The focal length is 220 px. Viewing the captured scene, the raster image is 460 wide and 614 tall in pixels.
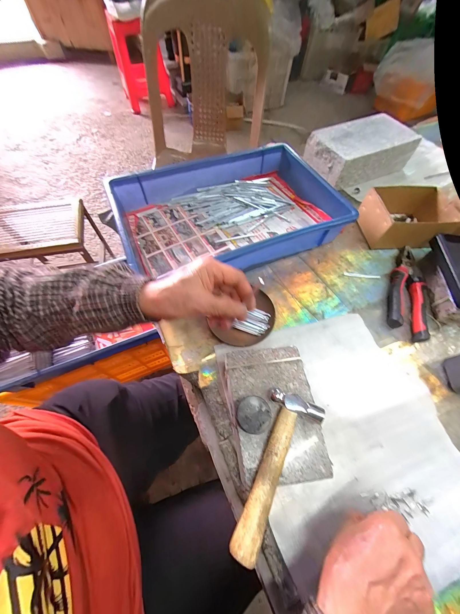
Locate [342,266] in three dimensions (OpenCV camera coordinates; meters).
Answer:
(0.230, -0.082, 0.447)

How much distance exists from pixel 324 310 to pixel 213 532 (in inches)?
15.37

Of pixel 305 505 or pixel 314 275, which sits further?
pixel 314 275

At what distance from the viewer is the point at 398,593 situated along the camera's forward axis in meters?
0.183

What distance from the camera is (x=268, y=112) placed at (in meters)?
1.690

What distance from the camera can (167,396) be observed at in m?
0.410

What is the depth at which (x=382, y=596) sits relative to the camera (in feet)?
0.597

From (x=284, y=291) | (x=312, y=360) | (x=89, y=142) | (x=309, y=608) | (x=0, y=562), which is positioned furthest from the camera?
(x=89, y=142)

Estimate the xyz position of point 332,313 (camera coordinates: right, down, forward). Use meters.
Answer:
(0.183, 0.012, 0.393)

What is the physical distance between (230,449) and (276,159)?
2.009 feet

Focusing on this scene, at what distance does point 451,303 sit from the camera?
1.224ft

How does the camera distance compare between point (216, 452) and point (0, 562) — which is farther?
point (216, 452)

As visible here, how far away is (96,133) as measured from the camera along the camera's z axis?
59.32 inches

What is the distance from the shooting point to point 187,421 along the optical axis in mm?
406

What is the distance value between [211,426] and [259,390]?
0.094m

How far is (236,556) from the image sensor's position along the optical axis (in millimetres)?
191

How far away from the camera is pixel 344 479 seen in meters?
0.281

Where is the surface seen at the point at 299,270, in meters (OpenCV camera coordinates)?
(0.141, -0.074, 0.445)

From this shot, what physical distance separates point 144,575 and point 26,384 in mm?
494

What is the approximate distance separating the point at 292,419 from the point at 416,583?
0.151m

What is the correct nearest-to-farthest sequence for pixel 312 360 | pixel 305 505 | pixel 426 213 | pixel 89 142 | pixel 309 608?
pixel 309 608
pixel 305 505
pixel 312 360
pixel 426 213
pixel 89 142

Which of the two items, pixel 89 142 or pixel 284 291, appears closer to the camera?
pixel 284 291

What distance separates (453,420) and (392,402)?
11.0cm
